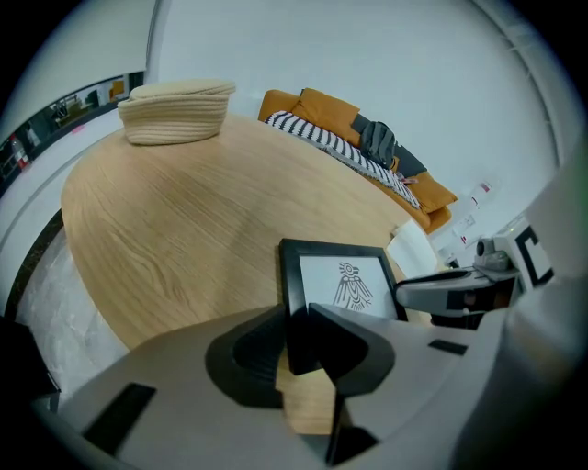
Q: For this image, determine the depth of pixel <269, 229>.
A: Approx. 5.7 inches
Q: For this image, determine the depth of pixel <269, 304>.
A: Approx. 4.1 inches
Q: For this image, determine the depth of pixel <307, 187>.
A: Approx. 8.4 inches
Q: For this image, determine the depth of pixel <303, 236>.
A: Approx. 6.1 inches
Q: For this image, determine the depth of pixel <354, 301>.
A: Approx. 4.9 inches
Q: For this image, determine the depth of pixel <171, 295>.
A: Approx. 3.1 inches
